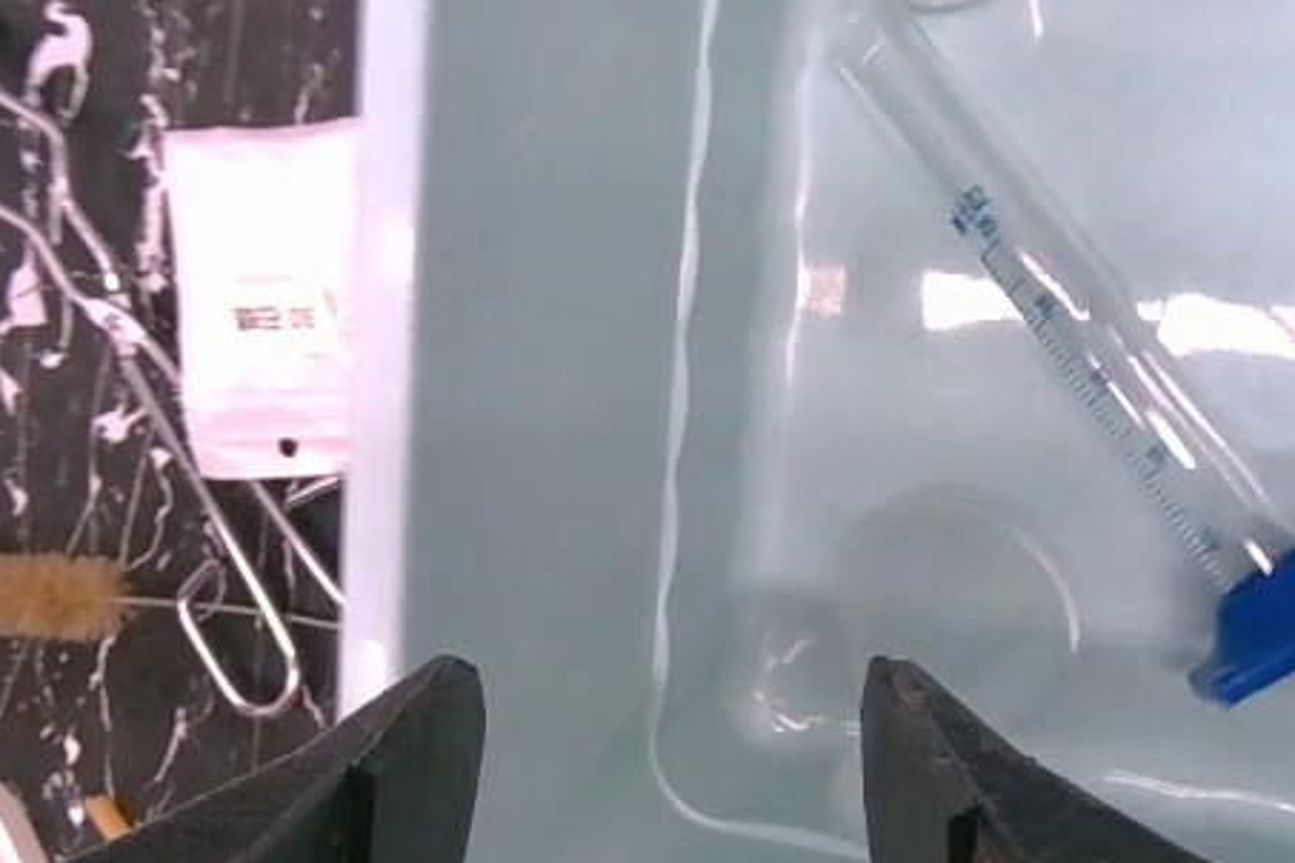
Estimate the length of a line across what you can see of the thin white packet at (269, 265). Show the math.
True size ≈ 9.6 cm
Edge pixels: (259, 131), (286, 478)
Size in pixels = √((286 − 259)² + (478 − 131)²) = 348 px
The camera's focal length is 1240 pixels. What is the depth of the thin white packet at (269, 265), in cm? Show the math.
Depth = focal length × true size / size in pixels = 1240 × 9.6 / 348 = 34.2 cm
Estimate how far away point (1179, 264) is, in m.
0.28
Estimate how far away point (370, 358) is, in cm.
18.2
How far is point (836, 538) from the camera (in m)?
0.31
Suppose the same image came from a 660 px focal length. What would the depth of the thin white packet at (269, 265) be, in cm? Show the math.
Depth = focal length × true size / size in pixels = 660 × 9.6 / 348 = 18.2 cm
